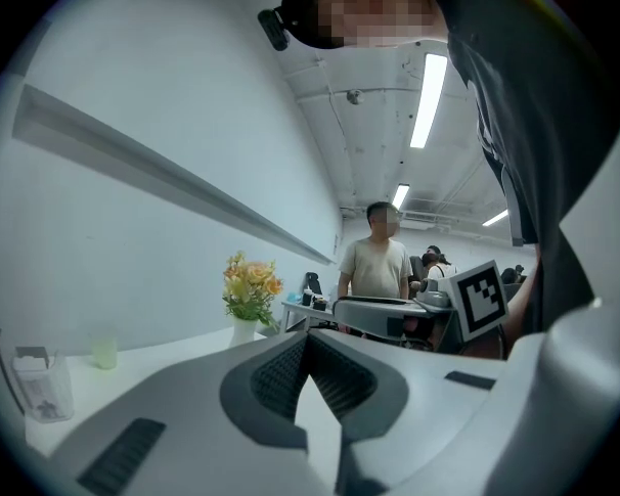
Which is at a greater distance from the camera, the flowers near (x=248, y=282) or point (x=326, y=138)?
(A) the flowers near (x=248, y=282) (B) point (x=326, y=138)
B
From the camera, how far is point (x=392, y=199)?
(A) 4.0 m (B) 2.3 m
A
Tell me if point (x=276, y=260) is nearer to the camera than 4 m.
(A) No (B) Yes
B
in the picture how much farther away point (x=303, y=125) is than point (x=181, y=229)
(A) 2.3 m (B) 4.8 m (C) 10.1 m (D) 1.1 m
D
